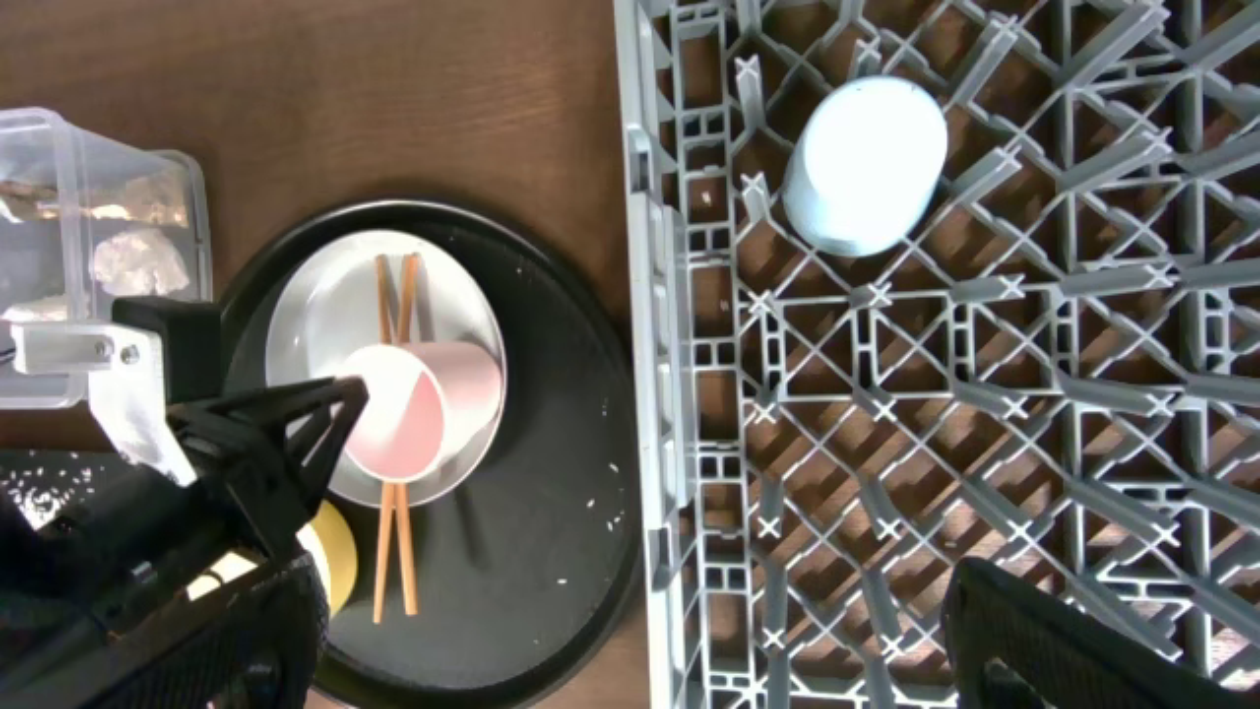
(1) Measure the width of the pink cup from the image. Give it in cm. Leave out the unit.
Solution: 7.8
